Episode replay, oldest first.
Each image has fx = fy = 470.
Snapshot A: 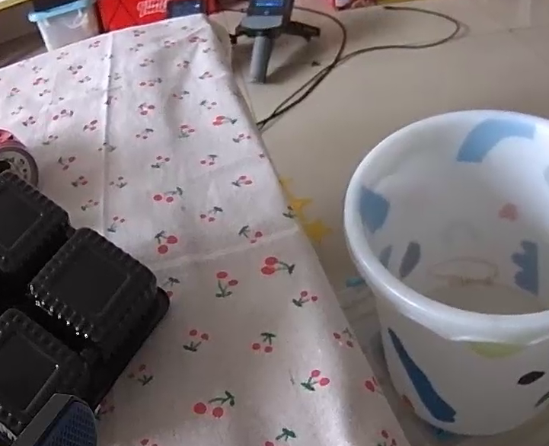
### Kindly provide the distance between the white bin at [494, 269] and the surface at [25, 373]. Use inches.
14.7

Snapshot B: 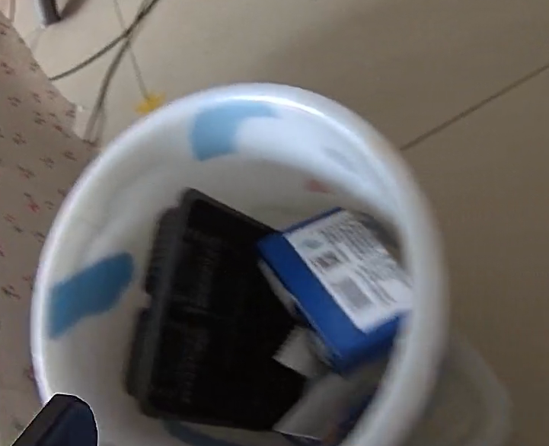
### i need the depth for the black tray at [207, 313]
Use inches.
10.7

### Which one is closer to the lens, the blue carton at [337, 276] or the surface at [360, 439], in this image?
surface at [360, 439]

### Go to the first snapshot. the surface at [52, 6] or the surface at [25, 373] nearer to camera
surface at [25, 373]

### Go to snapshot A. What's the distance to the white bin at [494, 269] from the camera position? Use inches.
17.1

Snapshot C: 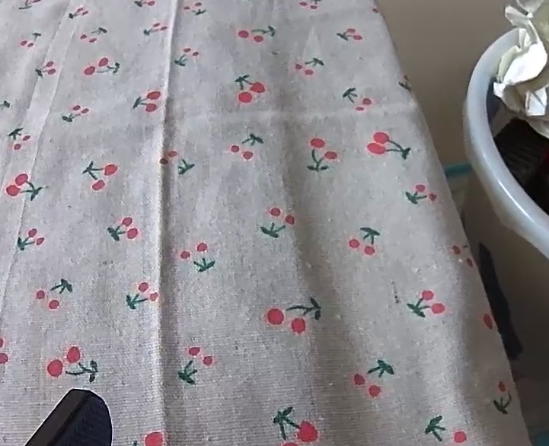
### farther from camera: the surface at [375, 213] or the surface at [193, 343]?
surface at [375, 213]

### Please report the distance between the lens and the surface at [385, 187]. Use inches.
8.2

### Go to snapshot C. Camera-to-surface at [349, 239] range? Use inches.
7.8

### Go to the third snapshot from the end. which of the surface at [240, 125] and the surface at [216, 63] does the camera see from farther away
surface at [216, 63]

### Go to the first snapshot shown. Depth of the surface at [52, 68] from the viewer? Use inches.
19.4

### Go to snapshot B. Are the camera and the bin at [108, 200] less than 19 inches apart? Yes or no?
yes

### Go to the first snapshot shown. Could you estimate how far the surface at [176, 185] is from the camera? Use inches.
13.5

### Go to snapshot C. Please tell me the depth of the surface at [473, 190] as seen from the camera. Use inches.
10.0

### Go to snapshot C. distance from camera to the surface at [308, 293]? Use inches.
7.3

